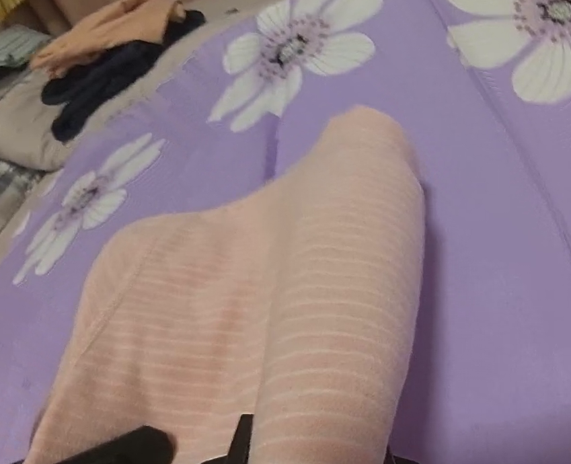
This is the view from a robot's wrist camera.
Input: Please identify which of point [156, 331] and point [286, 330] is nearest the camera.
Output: point [286, 330]
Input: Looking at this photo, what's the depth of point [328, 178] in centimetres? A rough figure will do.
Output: about 15 centimetres
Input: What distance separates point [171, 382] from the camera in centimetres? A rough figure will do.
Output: about 15 centimetres
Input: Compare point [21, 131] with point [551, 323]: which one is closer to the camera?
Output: point [551, 323]
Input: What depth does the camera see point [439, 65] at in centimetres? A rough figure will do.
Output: about 31 centimetres
